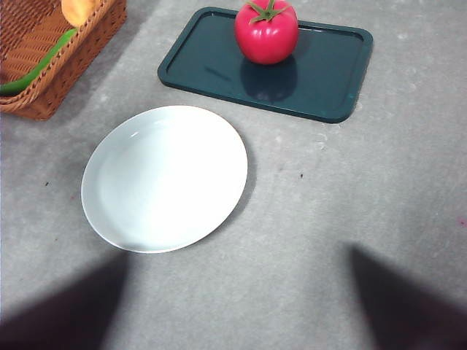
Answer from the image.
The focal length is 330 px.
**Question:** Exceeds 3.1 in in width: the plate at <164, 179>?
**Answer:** Yes

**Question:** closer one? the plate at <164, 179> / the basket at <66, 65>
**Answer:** The plate is nearer the lens.

